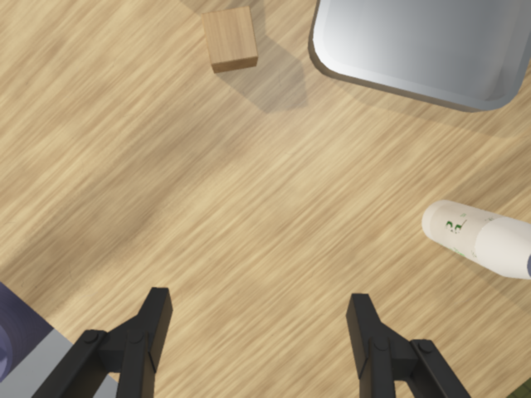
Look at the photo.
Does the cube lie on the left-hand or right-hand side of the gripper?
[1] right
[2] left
2
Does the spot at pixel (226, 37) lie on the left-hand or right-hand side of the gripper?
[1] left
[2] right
1
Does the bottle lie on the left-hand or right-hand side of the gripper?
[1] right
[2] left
1
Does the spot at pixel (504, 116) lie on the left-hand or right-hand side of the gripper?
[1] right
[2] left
1
